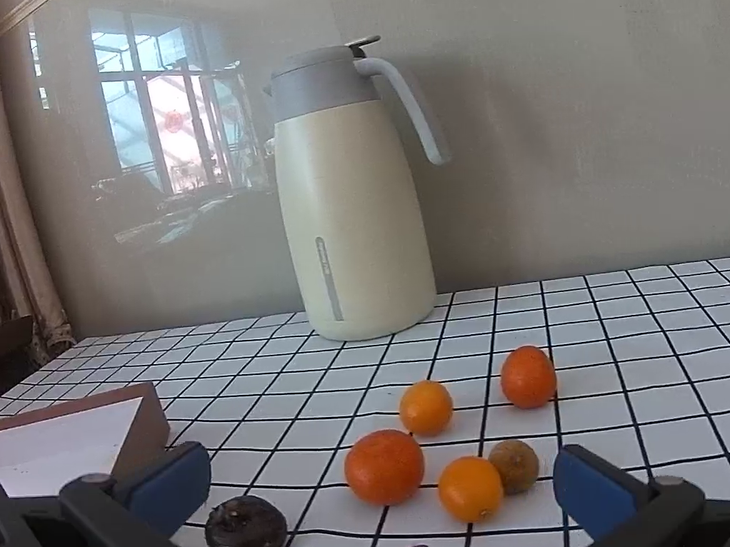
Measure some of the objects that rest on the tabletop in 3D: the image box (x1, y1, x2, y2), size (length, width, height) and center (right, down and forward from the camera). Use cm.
- orange fruit: [438, 456, 504, 523], [3.0, 1.9, 2.8], [5.0, 10.5, 23.3] cm

